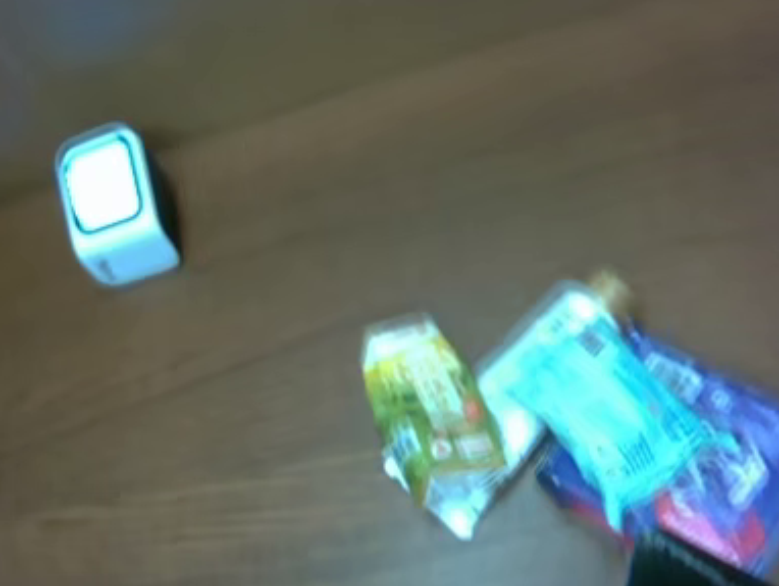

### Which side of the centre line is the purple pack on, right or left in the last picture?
Right.

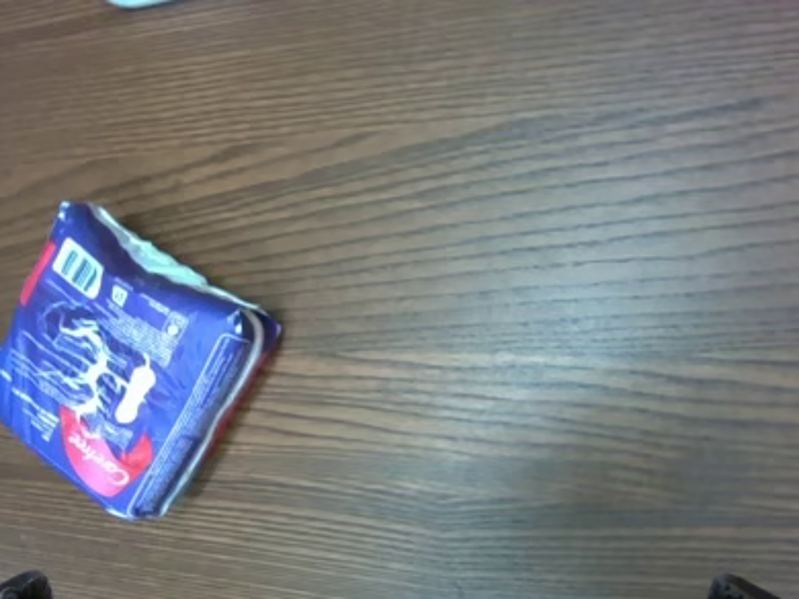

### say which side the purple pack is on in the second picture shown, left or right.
Left.

